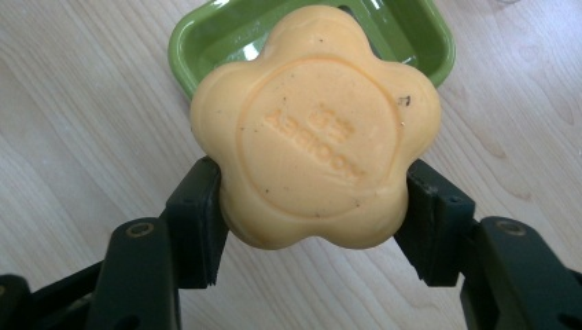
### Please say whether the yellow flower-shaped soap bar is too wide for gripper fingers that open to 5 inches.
No

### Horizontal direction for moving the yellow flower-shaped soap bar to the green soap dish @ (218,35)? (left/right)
Left

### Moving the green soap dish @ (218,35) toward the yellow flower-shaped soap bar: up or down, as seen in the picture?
Down

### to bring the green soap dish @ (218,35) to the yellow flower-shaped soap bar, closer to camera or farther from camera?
Closer

